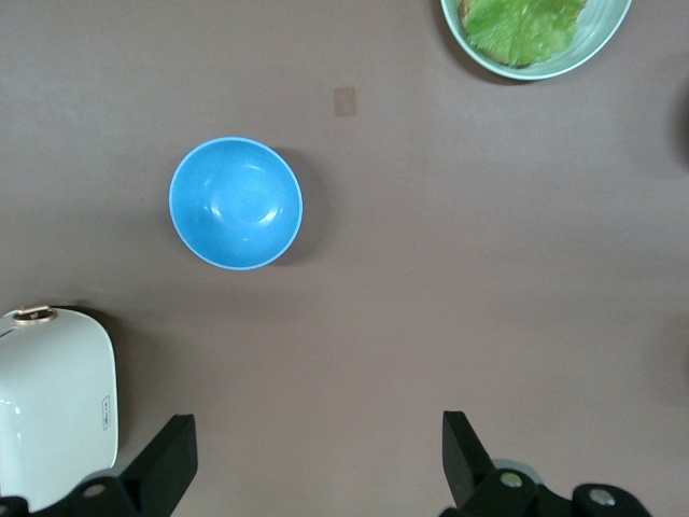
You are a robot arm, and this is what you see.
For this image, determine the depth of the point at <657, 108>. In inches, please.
18.2
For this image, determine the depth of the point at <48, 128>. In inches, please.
17.9
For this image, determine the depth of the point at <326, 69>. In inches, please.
17.5
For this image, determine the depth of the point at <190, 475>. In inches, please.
5.7
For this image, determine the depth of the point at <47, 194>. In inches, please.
18.6
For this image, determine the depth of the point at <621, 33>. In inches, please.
17.5
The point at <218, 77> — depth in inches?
17.5
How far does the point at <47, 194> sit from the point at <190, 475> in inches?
18.1
